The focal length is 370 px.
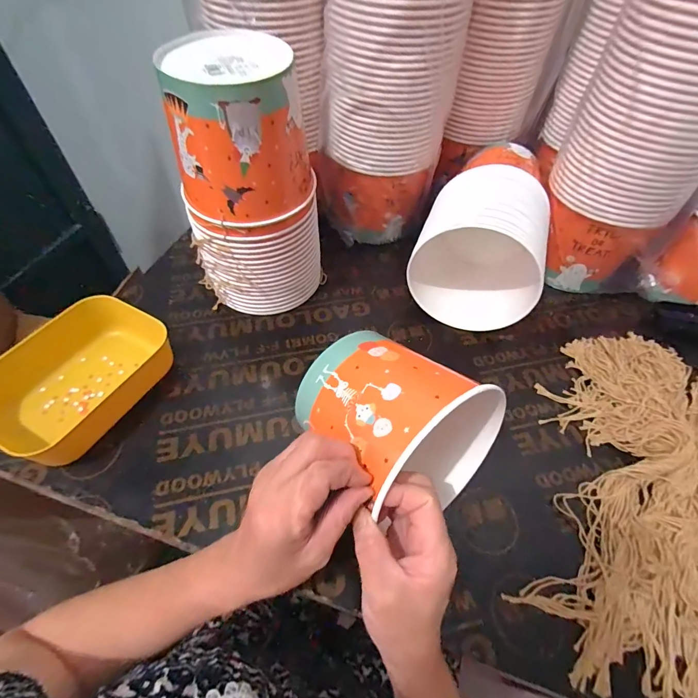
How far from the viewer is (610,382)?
471mm

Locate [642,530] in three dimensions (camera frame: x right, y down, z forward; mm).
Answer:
(292, 180, 370)

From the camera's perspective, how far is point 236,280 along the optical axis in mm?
490

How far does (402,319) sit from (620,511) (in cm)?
33.1

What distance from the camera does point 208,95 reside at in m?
0.33

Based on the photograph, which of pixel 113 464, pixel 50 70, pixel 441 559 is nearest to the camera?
pixel 441 559

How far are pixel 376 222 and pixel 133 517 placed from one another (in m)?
0.51

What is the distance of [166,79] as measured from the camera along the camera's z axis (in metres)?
0.34

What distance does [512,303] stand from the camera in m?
0.49

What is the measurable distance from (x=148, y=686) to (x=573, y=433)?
46.0 cm

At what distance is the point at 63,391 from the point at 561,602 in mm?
584

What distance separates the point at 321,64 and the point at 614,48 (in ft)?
1.09

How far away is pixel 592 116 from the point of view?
441 millimetres

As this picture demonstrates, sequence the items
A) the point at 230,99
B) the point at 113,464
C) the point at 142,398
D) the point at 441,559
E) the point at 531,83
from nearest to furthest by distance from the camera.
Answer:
the point at 441,559
the point at 230,99
the point at 113,464
the point at 142,398
the point at 531,83

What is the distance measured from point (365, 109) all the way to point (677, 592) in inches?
24.27

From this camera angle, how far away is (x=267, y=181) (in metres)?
0.40

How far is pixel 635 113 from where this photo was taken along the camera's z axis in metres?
0.40

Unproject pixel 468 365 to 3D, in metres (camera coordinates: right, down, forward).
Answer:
(0.160, 0.022, 0.498)

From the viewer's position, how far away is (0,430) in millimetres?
400

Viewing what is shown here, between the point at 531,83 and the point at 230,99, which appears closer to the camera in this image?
the point at 230,99

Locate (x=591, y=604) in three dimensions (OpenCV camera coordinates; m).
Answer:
(0.218, 0.230, 0.336)

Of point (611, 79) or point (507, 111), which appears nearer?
point (611, 79)

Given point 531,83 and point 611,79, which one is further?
point 531,83
